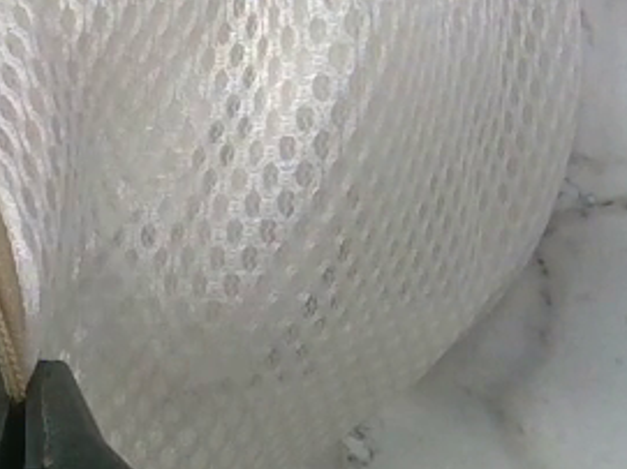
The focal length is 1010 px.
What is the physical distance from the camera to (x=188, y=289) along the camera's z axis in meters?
0.150

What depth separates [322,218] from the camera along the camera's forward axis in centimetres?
16.0

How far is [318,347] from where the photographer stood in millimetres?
173

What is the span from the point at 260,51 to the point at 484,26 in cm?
4.4

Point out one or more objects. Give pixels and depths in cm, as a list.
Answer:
- bag [260,88]: 15.4 cm

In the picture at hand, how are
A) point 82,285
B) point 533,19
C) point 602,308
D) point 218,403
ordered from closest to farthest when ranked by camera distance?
point 82,285, point 218,403, point 533,19, point 602,308

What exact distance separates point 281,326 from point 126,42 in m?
0.052

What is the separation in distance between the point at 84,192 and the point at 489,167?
0.256 feet

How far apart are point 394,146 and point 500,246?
0.041 m

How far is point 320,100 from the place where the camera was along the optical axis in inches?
6.12

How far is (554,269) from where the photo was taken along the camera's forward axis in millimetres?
223

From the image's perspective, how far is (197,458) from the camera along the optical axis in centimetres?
16.7

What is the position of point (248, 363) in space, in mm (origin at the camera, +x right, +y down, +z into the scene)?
(-11, 21, 163)

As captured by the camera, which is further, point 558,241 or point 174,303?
point 558,241

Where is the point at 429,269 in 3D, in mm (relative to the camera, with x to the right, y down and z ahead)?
(19, 6, 185)

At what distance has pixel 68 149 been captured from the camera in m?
0.137

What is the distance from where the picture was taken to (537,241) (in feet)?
0.737

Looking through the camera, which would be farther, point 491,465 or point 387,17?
point 491,465
